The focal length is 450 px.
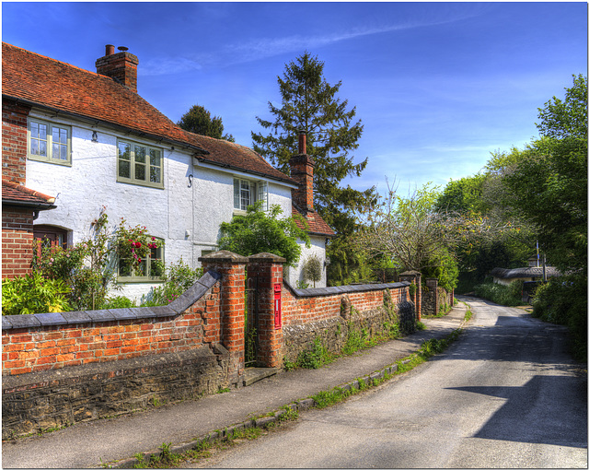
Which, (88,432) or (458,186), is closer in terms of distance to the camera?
(88,432)

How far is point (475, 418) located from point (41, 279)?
27.0ft

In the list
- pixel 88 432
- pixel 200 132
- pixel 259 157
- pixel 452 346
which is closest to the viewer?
pixel 88 432

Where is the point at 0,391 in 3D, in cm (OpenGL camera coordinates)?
(-317, -168, -489)

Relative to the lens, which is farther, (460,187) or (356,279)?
(460,187)

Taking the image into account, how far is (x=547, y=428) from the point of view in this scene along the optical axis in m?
6.05

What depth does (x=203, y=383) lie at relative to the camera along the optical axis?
7.02m

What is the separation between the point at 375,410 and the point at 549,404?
2936 millimetres

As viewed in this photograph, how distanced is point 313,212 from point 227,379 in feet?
58.4

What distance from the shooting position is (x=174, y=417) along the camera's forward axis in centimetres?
596

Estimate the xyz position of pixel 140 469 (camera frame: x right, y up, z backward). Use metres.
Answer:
(-1.53, -2.33, -4.52)

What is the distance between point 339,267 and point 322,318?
2221cm

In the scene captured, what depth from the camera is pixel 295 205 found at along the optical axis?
936 inches

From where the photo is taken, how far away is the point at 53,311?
828 cm

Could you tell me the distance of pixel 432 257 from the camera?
2334cm

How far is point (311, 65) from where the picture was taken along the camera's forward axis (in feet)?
110

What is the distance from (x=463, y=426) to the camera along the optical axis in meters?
6.06

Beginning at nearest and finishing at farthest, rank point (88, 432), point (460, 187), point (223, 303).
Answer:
point (88, 432) → point (223, 303) → point (460, 187)

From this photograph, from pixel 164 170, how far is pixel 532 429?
12683 mm

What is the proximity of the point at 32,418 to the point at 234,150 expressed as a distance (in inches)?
670

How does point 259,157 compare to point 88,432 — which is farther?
point 259,157

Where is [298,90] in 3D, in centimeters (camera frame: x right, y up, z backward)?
(31, 1070, -3369)

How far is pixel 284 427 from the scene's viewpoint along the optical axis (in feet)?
19.7
